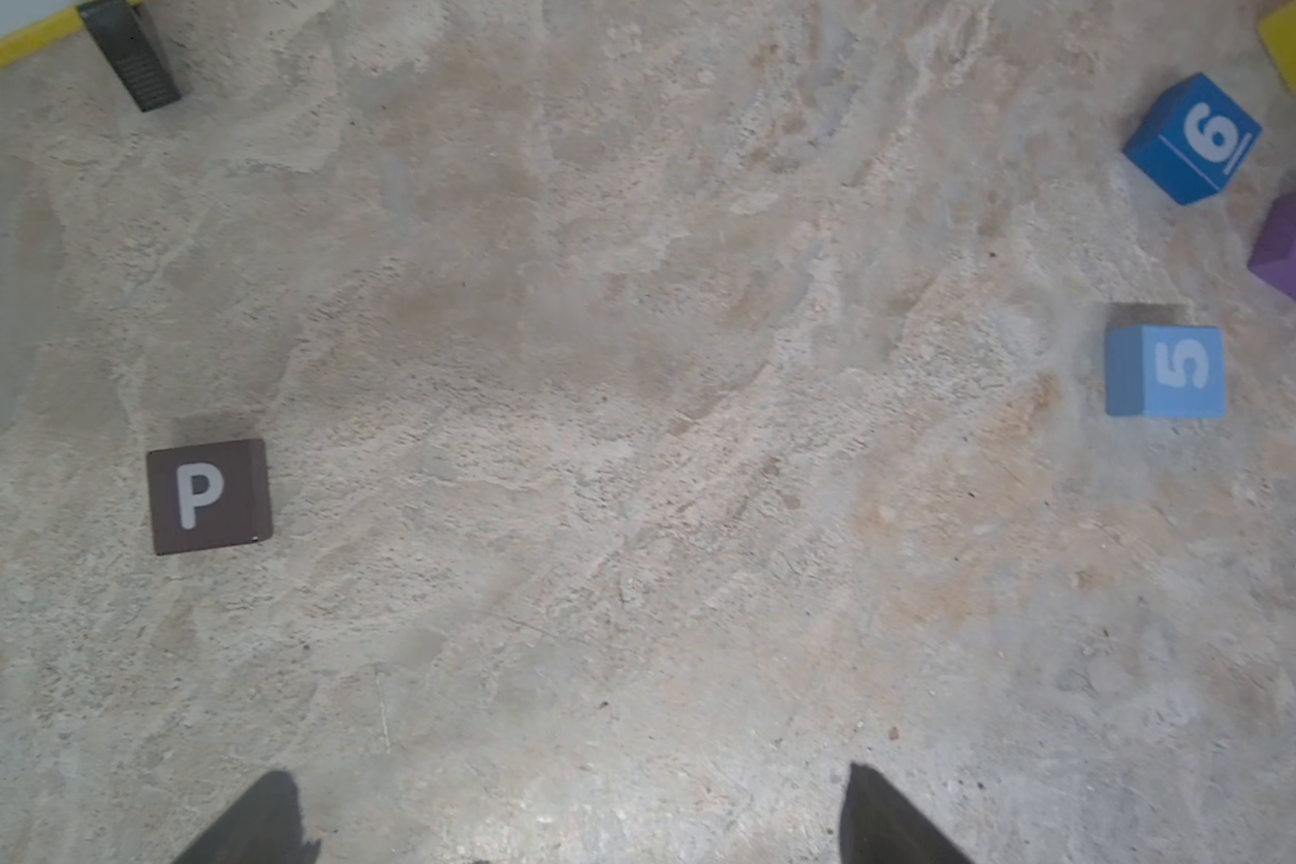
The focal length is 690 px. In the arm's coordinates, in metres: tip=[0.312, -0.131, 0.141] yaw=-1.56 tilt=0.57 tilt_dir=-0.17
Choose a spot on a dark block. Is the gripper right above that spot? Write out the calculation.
Dark block: pixel (209, 480)
Where the gripper would land: (534, 602)
Offset right in the image ≈ -0.095 m
Offset up in the image ≈ 0.038 m
Image right, in the arm's axes = (cos(yaw), sin(yaw)) = (cos(-1.56), sin(-1.56)) = (0.011, -1.000)
Image up, in the arm's axes = (-sin(yaw), cos(yaw)) = (1.000, 0.011)
Move = offset right × image right + offset up × image up = -0.095 × (0.011, -1.000) + 0.038 × (1.000, 0.011) = (0.037, 0.095) m
New position = tip + move = (0.312, -0.131) + (0.037, 0.095) = (0.349, -0.036) m
Length of the move = √(0.037² + 0.095²) = 0.102 m
Lined up (within 0.02 m)? 0.102 ≥ 0.02, so no
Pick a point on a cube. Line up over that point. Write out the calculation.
Cube: pixel (1194, 140)
Where the gripper would land: (534, 602)
Offset right in the image ≈ 0.229 m
Offset up in the image ≈ 0.145 m
Image right, in the arm's axes = (cos(yaw), sin(yaw)) = (cos(-1.56), sin(-1.56)) = (0.011, -1.000)
Image up, in the arm's axes = (-sin(yaw), cos(yaw)) = (1.000, 0.011)
Move = offset right × image right + offset up × image up = 0.229 × (0.011, -1.000) + 0.145 × (1.000, 0.011) = (0.148, -0.227) m
New position = tip + move = (0.312, -0.131) + (0.148, -0.227) = (0.460, -0.358) m
Length of the move = √(0.148² + (-0.227)²) = 0.271 m
Lined up before the move (within 0.02 m)? 0.271 ≥ 0.02, so no
